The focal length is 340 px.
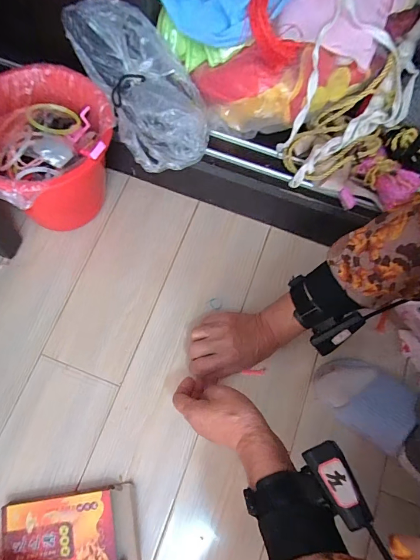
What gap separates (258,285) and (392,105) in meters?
0.294

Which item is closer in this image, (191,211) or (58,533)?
(58,533)

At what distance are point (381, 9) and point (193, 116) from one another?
24.4cm

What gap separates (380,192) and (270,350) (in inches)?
10.51

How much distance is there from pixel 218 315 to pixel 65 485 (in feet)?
1.048

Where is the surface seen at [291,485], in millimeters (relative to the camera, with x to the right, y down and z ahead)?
(72, 188, 297)

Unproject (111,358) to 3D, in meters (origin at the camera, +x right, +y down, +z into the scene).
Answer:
(-0.151, 0.121, 0.484)

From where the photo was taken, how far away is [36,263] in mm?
526

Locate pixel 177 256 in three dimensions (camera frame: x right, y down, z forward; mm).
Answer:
(-61, -34, 578)

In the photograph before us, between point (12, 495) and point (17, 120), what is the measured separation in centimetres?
50.3

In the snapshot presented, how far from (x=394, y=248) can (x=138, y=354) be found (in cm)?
34.4

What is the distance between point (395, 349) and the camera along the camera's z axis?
1.869ft

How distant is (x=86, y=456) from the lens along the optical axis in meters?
0.426

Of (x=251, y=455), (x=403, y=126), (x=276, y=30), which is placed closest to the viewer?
(x=251, y=455)

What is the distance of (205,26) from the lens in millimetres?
484

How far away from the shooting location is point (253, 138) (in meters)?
0.552

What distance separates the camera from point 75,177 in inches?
16.41

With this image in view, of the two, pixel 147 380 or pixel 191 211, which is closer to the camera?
pixel 147 380

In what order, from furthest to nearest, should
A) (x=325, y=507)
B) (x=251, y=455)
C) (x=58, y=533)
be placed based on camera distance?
(x=58, y=533), (x=251, y=455), (x=325, y=507)

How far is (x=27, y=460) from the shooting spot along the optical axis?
1.347 ft

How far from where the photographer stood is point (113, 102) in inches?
19.02

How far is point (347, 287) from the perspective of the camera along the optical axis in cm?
41.5

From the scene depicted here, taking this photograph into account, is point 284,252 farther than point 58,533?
Yes
